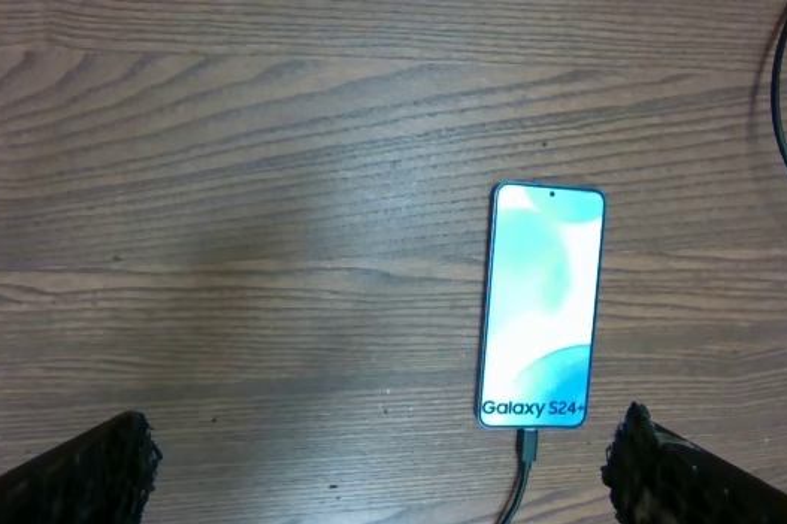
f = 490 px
- What's the along-axis gap between the gripper tips and the phone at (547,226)? A rough figure will do.
- approximately 22 cm
- Relative to the gripper, how far over to the left or right is the phone? A rough figure will do.
- right: 10 cm
